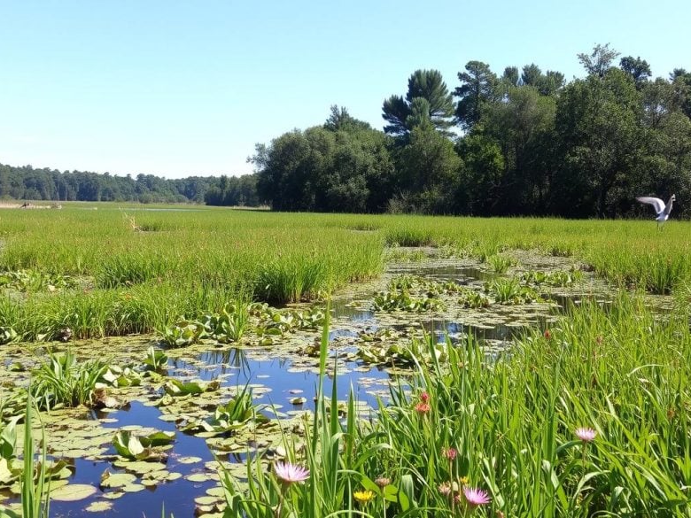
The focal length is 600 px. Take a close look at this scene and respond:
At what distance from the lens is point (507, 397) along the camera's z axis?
2.49 meters

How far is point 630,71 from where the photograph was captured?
162 ft

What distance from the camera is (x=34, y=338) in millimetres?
5968

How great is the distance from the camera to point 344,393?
167 inches

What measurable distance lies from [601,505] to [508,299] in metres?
6.04

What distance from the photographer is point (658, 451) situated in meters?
2.18

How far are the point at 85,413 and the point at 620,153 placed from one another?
35.8m

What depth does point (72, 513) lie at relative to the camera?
2714 millimetres

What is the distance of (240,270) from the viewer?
886 centimetres

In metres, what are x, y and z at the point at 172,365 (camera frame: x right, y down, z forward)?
(-1.51, 0.93, 5.36)

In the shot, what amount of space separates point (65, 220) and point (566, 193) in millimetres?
29776

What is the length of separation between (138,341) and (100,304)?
60cm

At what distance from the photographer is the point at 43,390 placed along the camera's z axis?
4.16 meters

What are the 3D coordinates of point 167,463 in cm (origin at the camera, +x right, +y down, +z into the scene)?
(-93, 108, 323)

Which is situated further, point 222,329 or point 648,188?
point 648,188

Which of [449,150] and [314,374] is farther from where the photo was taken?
[449,150]

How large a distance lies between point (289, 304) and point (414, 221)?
636 inches

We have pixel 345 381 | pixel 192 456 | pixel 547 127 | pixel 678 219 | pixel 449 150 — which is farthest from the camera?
pixel 449 150

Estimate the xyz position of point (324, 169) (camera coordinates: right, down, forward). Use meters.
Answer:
(-1.98, -8.68, 58.63)

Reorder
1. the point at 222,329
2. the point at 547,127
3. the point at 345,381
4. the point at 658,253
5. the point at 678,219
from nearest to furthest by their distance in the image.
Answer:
the point at 345,381 < the point at 222,329 < the point at 658,253 < the point at 678,219 < the point at 547,127

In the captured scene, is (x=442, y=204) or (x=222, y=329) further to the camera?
(x=442, y=204)

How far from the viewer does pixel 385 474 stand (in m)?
2.13

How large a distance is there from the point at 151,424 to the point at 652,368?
115 inches
